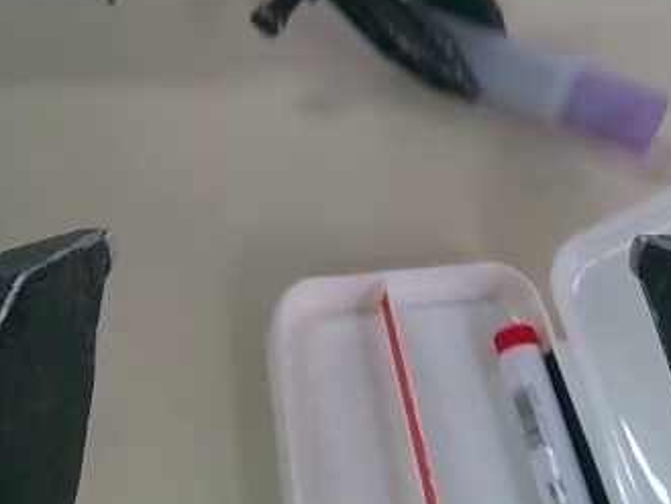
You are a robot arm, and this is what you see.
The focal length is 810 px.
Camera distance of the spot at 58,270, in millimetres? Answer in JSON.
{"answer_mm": 83}
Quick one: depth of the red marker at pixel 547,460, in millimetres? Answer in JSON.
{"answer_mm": 239}
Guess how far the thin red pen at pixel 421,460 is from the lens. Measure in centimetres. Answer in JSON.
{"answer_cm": 24.0}
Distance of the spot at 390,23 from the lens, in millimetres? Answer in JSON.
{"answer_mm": 289}
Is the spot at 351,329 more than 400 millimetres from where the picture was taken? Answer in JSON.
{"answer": false}
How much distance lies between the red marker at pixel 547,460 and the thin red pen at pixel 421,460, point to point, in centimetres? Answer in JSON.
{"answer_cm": 3.6}
